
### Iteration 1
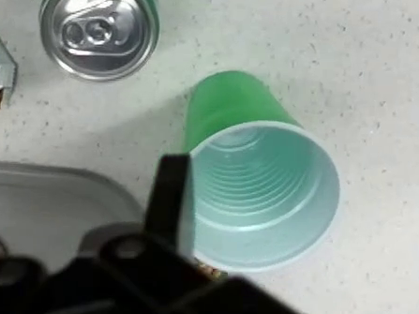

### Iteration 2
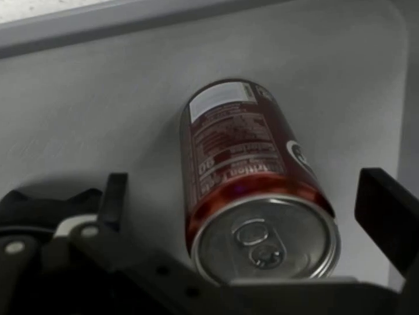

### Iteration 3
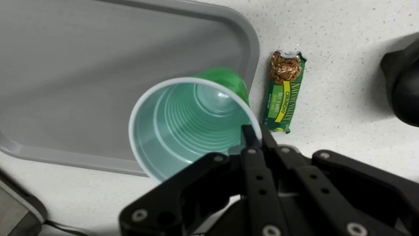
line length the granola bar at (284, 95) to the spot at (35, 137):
41.7cm
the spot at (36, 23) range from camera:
30.3cm
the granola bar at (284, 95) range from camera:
32.0cm
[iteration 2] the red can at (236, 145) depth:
17.4cm
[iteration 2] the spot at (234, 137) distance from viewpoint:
17.8cm
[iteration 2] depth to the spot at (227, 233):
15.7cm
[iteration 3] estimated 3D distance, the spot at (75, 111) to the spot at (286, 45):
32.8cm
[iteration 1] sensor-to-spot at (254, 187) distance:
43.3cm
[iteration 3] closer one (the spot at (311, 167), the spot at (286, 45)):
the spot at (311, 167)
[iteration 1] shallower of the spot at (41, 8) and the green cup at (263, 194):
the spot at (41, 8)
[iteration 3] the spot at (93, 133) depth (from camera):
40.2cm
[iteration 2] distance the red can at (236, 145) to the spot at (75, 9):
10.2cm
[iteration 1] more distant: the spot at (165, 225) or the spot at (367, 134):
the spot at (367, 134)
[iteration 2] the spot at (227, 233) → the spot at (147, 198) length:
12.4cm
